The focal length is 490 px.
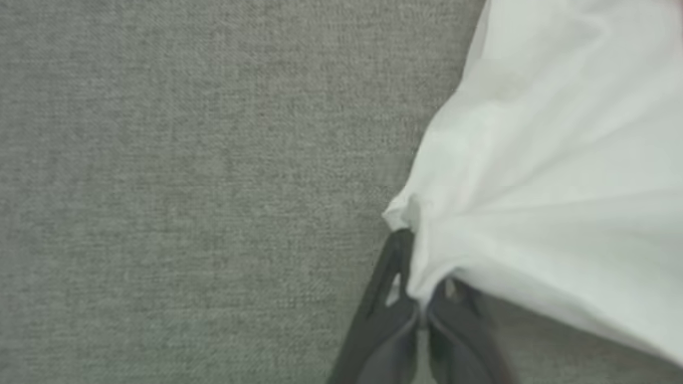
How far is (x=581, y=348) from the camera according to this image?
0.114 metres

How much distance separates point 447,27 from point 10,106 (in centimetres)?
11.4

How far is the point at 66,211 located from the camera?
4.83 inches

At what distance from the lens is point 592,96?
126mm

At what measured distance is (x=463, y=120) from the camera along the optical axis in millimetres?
122

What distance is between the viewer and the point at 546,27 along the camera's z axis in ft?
0.433

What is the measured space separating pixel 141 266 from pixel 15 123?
5.0 centimetres

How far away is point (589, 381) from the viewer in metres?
0.110

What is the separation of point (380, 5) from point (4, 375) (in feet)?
0.421

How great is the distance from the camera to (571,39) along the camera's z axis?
0.430 ft

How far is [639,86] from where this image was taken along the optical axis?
127 mm

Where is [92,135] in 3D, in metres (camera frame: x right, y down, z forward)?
(-0.061, -0.014, 0.128)

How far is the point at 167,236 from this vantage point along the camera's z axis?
0.394 feet

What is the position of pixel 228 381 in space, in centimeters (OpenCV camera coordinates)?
(-2.5, 4.3, 11.1)

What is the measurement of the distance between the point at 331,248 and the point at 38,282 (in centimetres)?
6.7

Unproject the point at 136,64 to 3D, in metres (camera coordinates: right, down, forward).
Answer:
(-0.052, -0.033, 0.133)

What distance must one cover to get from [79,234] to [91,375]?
1.28 inches

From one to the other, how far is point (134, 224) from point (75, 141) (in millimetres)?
27
